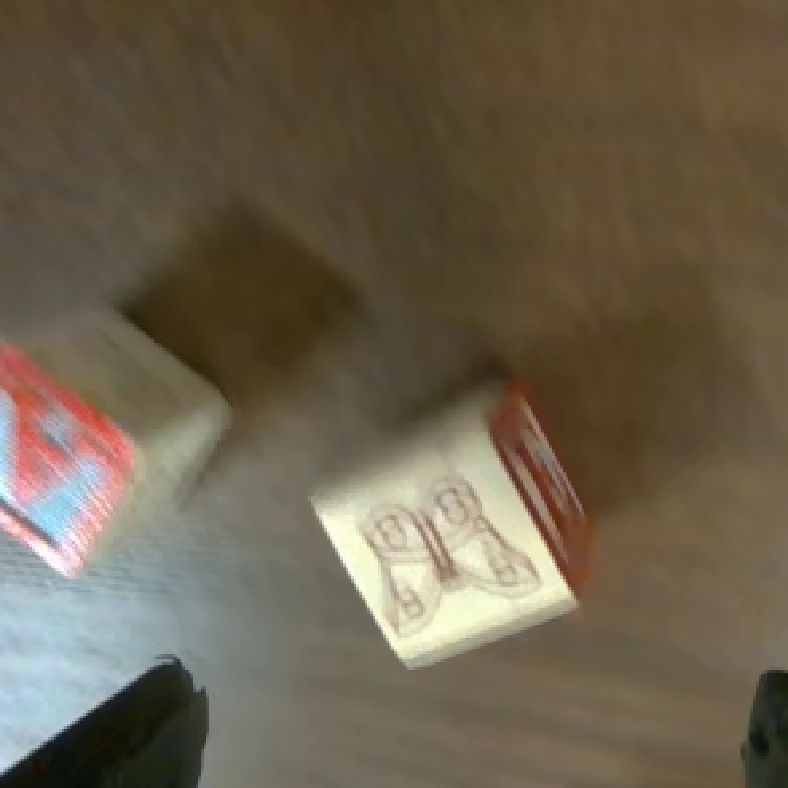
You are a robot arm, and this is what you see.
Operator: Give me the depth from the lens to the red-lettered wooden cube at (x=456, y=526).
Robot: About 127 millimeters from the camera.
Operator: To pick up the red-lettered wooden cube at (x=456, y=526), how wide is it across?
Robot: Approximately 37 millimeters.
